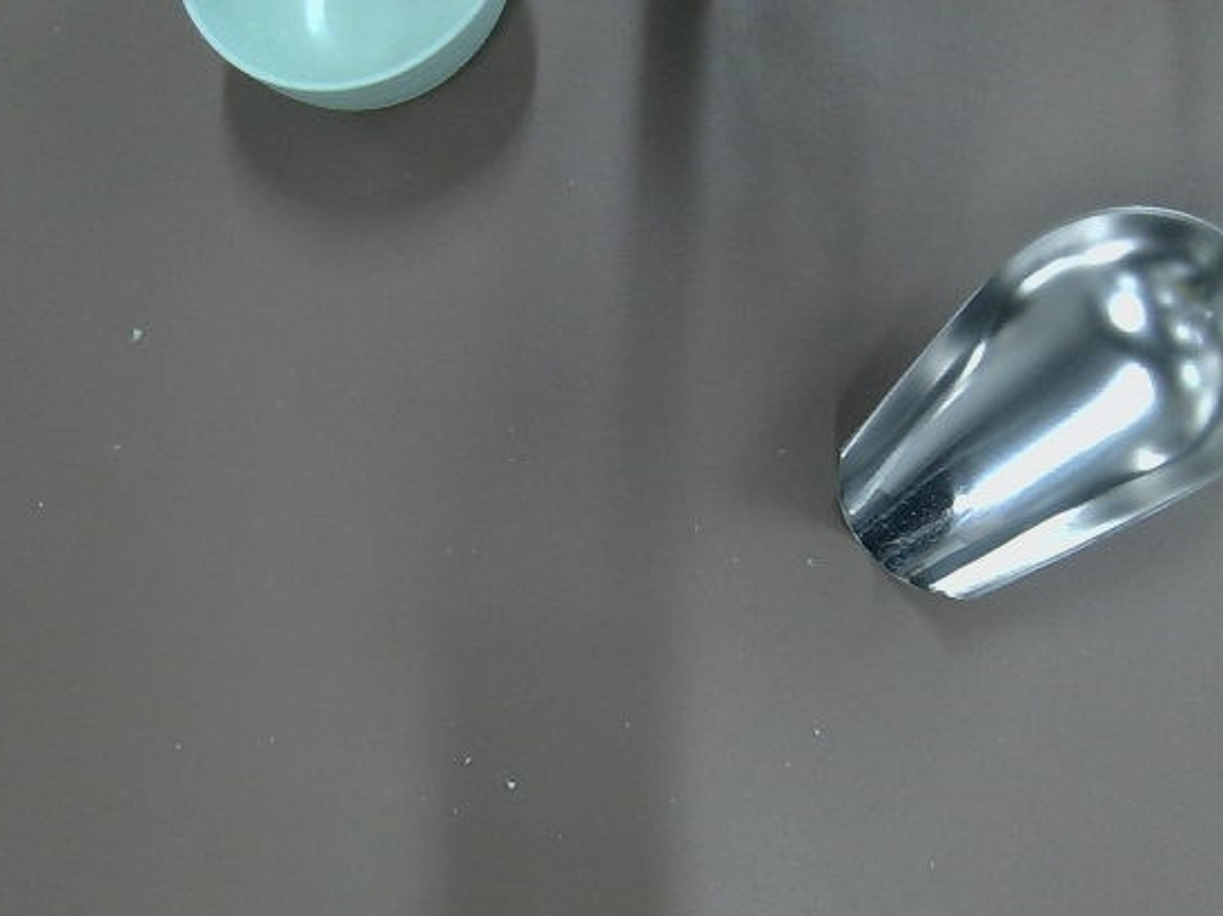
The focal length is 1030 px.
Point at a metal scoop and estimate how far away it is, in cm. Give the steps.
Position in the image: (1057, 404)
Edges: (999, 270), (1129, 524)
Span in pixels = √((1129 - 999)² + (524 - 270)²) = 285 px
Actual span ≈ 9.6 cm
Distance = focal length × actual span / span in pixels = 1030 × 9.6 / 285 = 34.7 cm
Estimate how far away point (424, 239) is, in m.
0.42
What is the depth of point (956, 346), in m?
0.36
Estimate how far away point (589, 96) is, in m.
0.41
